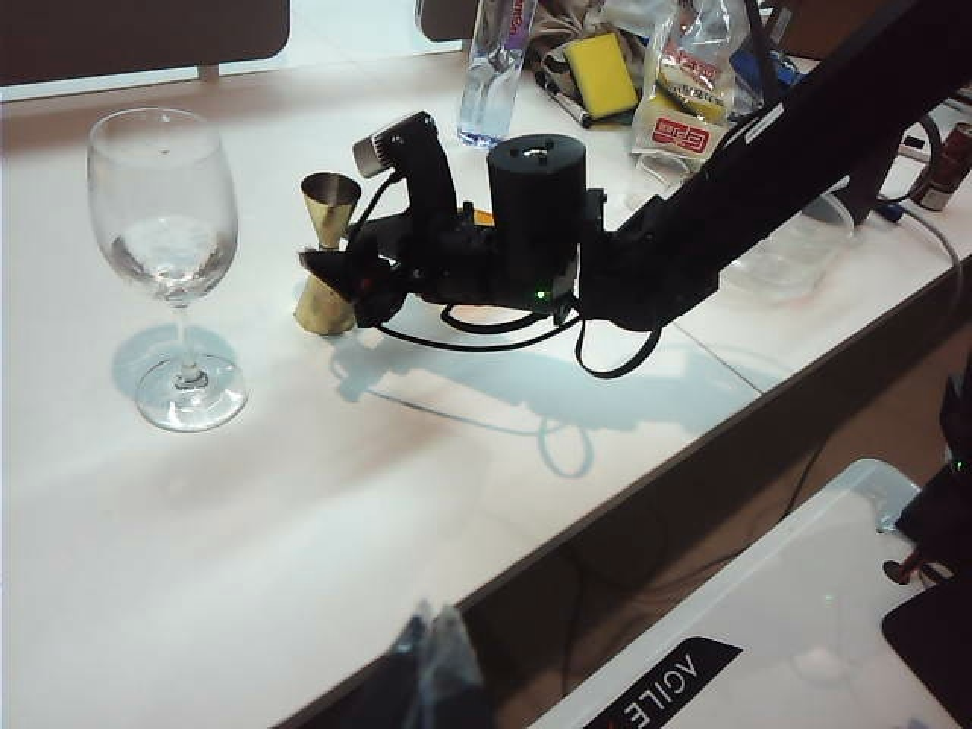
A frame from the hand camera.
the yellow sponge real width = 7.0 cm.
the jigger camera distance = 50.9 cm.
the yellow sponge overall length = 10.4 cm.
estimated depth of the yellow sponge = 94.3 cm.
